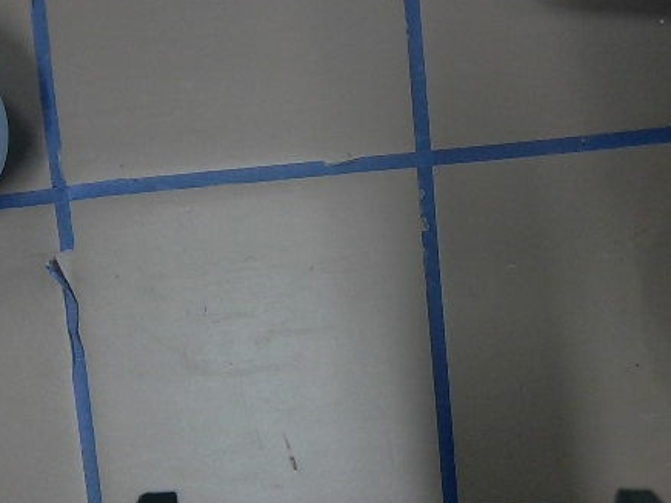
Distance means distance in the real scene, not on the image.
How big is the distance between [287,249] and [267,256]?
0.54 inches

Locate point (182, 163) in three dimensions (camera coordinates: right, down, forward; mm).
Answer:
(-100, -57, 466)

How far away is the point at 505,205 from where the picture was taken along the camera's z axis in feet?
1.506

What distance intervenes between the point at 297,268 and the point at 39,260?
0.566 feet

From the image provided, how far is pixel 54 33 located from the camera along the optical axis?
0.464 m

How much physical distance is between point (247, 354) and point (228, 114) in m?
0.158

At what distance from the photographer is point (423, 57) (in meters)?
0.455

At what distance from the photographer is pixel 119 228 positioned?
471mm

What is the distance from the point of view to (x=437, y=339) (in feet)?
1.533

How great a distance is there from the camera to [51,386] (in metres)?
0.480

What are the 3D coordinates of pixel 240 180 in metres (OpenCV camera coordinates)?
(-0.062, -0.046, 0.465)

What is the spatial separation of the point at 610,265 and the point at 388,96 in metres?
0.179

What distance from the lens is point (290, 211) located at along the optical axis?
1.527ft

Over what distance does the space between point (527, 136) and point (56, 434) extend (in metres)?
0.370

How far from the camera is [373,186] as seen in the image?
1.515ft

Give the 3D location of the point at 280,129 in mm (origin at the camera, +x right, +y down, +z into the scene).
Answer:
(-35, -79, 462)

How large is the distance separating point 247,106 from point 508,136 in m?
0.169

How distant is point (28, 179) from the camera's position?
471 millimetres
